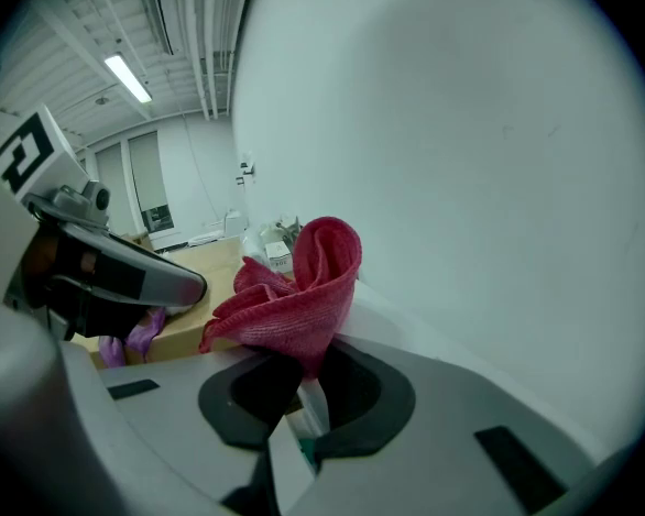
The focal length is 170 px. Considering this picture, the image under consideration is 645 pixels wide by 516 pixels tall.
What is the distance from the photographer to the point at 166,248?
267.7cm

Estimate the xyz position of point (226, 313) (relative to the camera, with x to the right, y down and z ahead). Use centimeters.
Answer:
(-6.2, 3.6, 9.6)

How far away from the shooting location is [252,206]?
166.2 cm

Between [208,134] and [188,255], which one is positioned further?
[208,134]

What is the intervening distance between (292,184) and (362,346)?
2.008ft

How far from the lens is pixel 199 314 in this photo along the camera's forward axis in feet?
0.902

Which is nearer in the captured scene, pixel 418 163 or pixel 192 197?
pixel 418 163

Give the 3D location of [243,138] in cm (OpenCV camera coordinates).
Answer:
(-80.4, -123.9, 137.1)

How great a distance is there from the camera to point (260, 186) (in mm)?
1107

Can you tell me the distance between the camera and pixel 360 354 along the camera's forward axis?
7.7cm

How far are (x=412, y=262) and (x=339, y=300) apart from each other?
0.686ft

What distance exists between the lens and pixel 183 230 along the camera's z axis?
2734 mm

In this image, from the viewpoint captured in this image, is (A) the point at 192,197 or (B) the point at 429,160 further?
(A) the point at 192,197

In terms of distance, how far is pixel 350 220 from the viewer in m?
0.354

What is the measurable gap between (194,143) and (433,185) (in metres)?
3.980

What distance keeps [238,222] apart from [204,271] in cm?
146.8

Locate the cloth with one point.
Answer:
(292, 285)

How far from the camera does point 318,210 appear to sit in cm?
46.5
